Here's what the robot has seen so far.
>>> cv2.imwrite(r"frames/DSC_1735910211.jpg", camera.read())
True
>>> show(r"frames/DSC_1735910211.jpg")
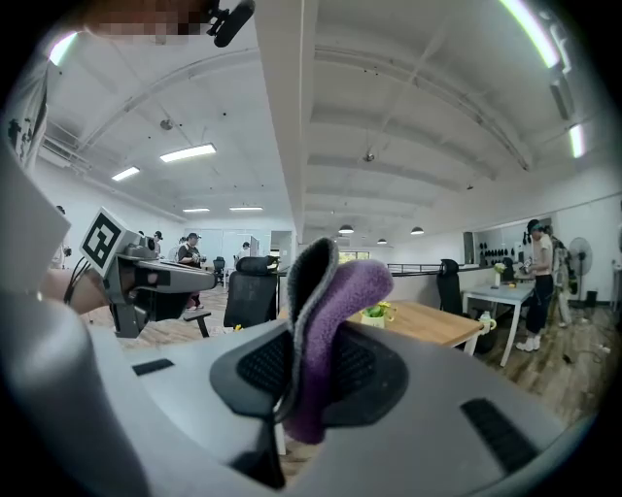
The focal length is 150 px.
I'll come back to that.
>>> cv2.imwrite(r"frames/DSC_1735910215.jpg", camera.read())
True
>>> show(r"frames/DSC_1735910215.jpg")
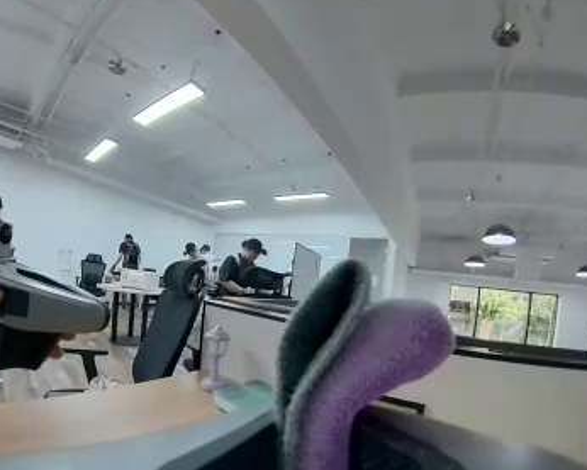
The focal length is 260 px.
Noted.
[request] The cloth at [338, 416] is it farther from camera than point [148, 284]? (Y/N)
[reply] N
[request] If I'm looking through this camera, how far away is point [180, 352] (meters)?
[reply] 0.84
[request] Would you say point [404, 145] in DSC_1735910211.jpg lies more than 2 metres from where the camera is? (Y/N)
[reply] Y
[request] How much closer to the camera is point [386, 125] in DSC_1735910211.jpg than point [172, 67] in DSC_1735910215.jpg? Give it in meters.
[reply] 0.73
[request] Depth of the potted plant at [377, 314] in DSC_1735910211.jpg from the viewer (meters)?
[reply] 0.71
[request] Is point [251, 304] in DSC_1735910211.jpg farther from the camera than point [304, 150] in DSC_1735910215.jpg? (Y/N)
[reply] N
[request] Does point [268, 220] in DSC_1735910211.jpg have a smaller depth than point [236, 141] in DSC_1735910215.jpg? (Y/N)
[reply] N
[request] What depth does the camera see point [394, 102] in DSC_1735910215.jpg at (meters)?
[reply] 3.02
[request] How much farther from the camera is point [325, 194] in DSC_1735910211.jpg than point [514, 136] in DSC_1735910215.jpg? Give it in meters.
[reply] 2.02
